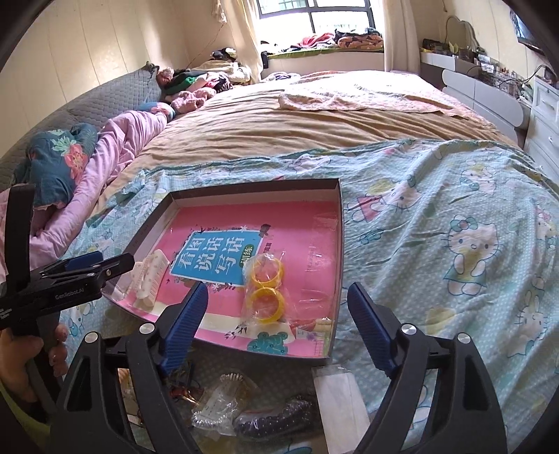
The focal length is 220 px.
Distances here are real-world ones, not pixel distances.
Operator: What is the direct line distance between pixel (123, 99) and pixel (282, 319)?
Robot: 78.3 in.
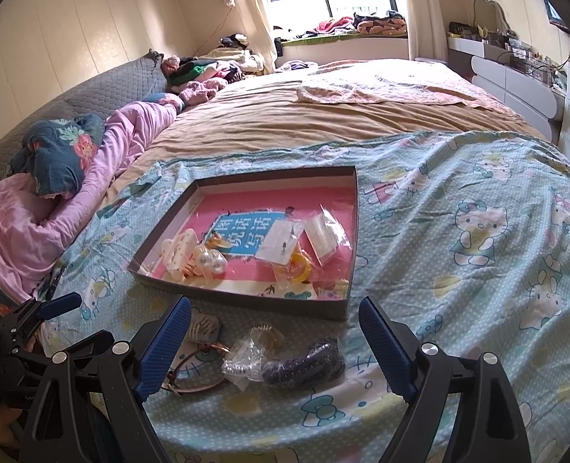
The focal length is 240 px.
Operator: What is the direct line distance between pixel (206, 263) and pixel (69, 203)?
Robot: 23.7 in.
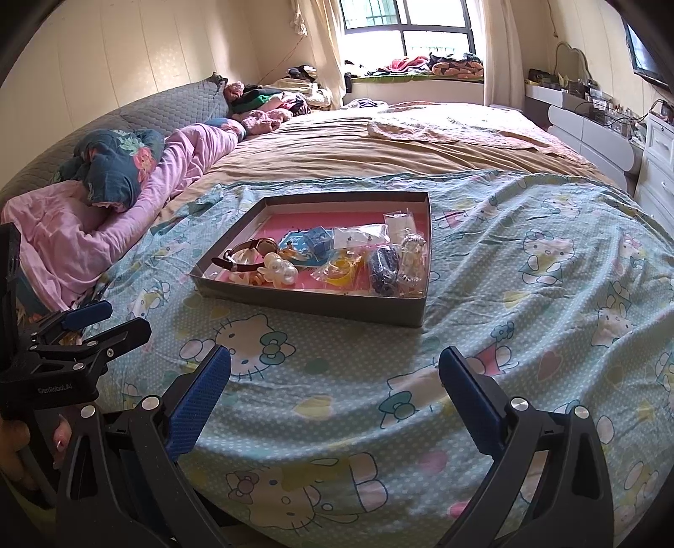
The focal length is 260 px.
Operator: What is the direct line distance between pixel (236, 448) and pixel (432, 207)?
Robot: 16.7 in.
